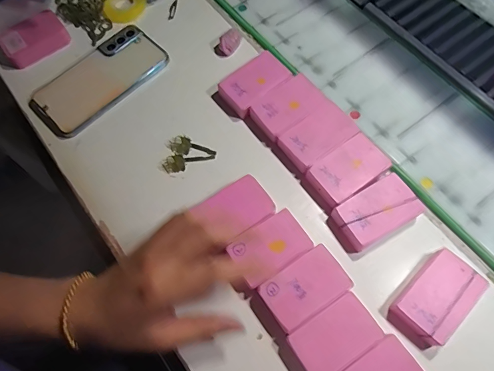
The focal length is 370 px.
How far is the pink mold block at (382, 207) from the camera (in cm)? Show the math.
Opposite edges: (336, 238), (411, 189)
Actual span parallel to the image plane ≈ 8.2 cm
Span in pixels = √((411 − 336)² + (238 − 189)²) = 90 px
Distance = focal length × actual span / span in pixels = 370 × 8.2 / 90 = 33.7 cm
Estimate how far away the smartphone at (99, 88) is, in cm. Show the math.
Opposite edges: (44, 124), (154, 41)
Actual span parallel to the image plane ≈ 15.4 cm
Span in pixels = √((154 − 44)² + (124 − 41)²) = 138 px
Distance = focal length × actual span / span in pixels = 370 × 15.4 / 138 = 41.3 cm
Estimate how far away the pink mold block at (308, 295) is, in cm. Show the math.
Opposite edges: (260, 320), (339, 264)
Actual span parallel to the image plane ≈ 8.3 cm
Span in pixels = √((339 − 260)² + (320 − 264)²) = 97 px
Distance = focal length × actual span / span in pixels = 370 × 8.3 / 97 = 31.7 cm
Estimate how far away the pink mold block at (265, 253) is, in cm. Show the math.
Opposite edges: (234, 285), (307, 233)
Actual span parallel to the image plane ≈ 8.0 cm
Span in pixels = √((307 − 234)² + (285 − 233)²) = 90 px
Distance = focal length × actual span / span in pixels = 370 × 8.0 / 90 = 32.9 cm
